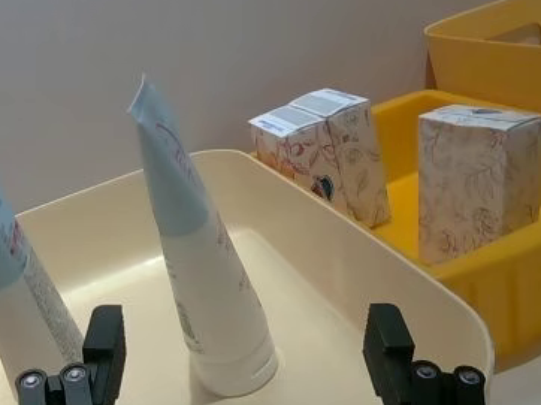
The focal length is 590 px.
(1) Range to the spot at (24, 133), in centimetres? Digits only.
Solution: 43.4
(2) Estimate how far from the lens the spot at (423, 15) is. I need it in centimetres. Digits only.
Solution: 52.8
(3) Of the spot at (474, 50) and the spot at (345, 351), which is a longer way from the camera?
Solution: spot at (474, 50)
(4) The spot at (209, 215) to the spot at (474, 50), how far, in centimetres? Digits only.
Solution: 27.8
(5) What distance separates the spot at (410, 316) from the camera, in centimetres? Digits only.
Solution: 27.6
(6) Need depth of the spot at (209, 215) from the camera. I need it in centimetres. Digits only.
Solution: 28.4
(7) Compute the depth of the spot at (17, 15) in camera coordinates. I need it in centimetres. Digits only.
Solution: 40.6
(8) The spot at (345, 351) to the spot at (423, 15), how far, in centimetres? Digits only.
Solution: 32.5
